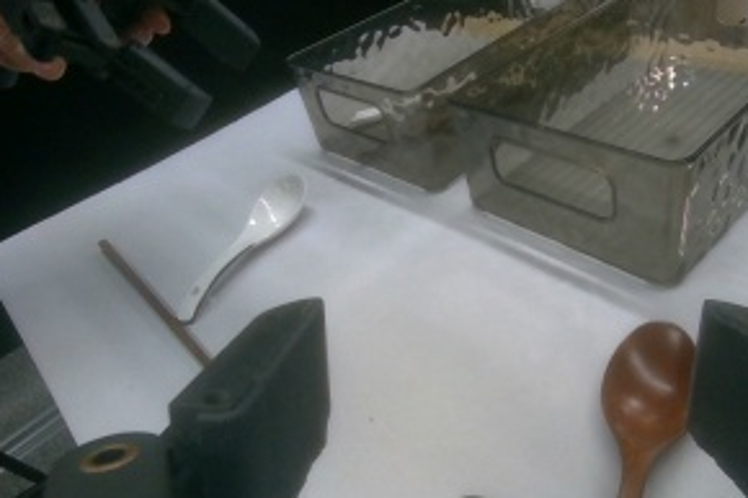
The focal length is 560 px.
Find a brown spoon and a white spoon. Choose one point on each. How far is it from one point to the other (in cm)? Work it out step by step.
Brown spoon: pixel (646, 378), depth ≈ 23.5 cm
White spoon: pixel (279, 207), depth ≈ 40.6 cm
Difference across the image ≈ 23.0 cm
Depth difference = 40.6 − 23.5 = 17.1 cm
Total distance = √(difference across the image² + depth difference²) = √(23.0² + 17.1²) = 28.7 cm
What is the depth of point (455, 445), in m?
0.25
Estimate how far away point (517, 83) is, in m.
0.36
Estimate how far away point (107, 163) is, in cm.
112.2
